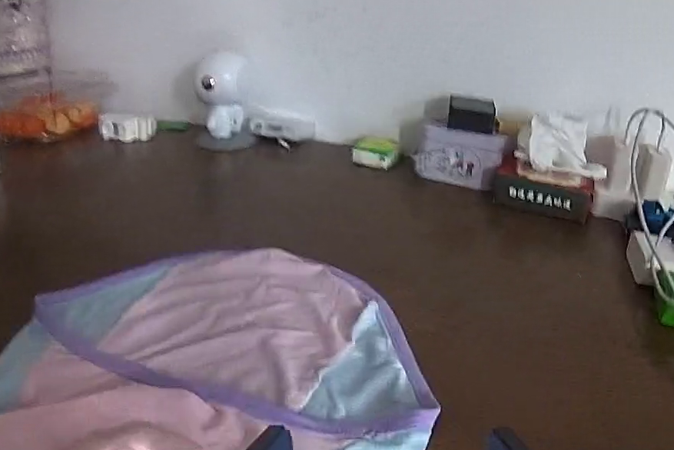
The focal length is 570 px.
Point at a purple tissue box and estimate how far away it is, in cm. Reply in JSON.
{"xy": [462, 158], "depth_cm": 64.4}
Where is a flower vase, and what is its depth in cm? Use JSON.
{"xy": [18, 22], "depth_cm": 75.5}
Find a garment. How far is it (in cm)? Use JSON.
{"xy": [146, 370], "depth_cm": 33.8}
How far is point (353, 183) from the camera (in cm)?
64.3
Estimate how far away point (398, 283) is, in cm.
46.1
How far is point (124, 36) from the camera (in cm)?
80.2
